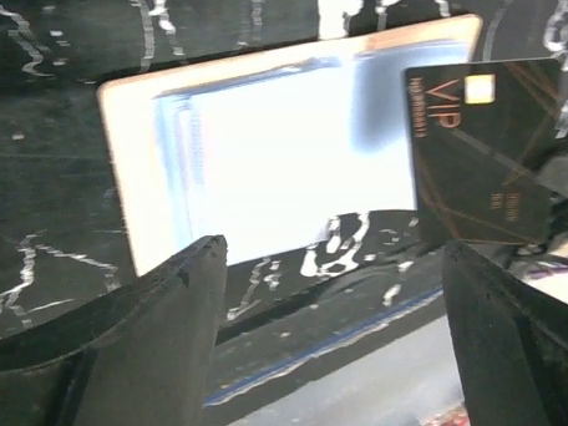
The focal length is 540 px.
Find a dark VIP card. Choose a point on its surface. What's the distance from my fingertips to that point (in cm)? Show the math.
Where the fingertips would meet: at (330, 247), depth ≈ 14.9 cm
Dark VIP card: at (482, 106), depth ≈ 19.2 cm
Ahead = object depth - fingertip depth = 19.2 - 14.9 = 4.3 cm
Right of the fingertips ≈ 5.4 cm
Down from the fingertips ≈ -4.5 cm
Total distance = √(ahead² + right² + down²) = √(4.3² + 5.4² + (-4.5)²) = 8.2 cm
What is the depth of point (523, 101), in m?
0.19
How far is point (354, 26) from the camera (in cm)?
20.7
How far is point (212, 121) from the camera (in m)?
0.19
